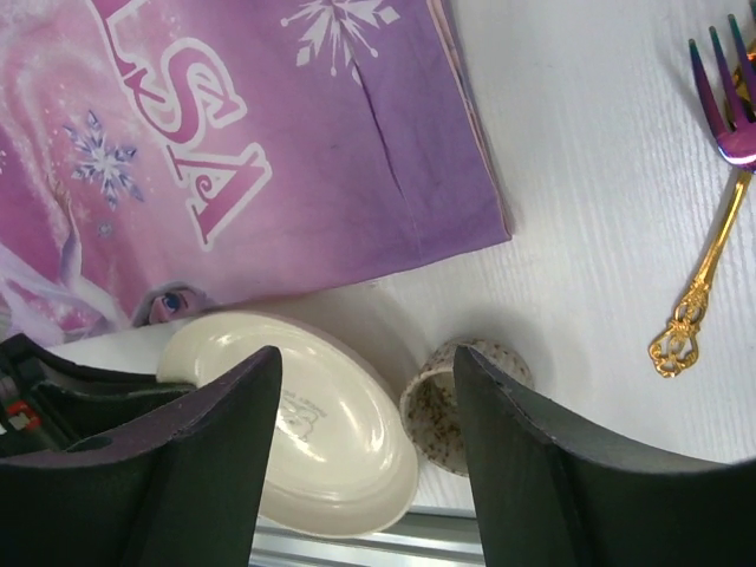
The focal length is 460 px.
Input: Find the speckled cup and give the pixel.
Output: (442, 406)
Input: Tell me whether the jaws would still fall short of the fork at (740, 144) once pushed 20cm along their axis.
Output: no
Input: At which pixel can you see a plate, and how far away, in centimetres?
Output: (331, 449), 35cm
